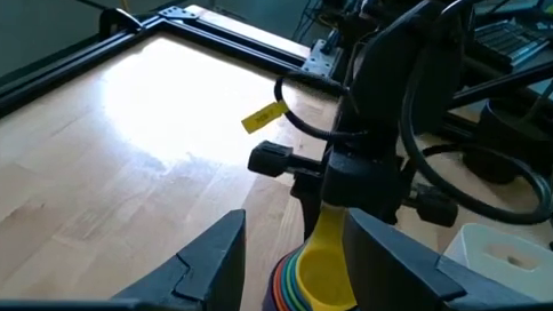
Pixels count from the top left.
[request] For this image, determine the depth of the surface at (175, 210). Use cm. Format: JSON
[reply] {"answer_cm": 38.7}
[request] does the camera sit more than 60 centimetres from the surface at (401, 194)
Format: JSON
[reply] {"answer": false}
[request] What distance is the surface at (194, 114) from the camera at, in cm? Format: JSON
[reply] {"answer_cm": 53.1}
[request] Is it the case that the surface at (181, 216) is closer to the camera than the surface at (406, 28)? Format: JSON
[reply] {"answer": false}
